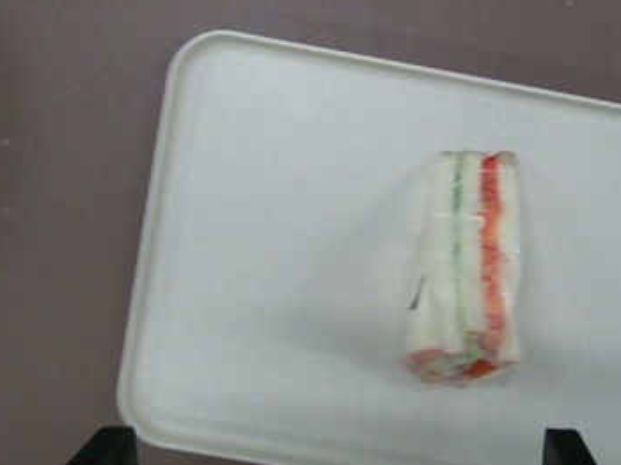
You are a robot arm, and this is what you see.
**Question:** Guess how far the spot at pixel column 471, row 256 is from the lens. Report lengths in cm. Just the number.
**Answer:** 41.8

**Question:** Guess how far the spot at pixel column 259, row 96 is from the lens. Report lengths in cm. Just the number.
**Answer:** 43.4

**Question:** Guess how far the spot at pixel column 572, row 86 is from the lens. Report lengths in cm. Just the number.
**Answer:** 41.4

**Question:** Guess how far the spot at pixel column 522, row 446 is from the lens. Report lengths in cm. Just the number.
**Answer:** 43.5

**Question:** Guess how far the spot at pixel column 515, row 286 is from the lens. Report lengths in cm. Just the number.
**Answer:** 41.8

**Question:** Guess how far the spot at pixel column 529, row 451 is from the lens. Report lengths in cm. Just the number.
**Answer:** 43.5

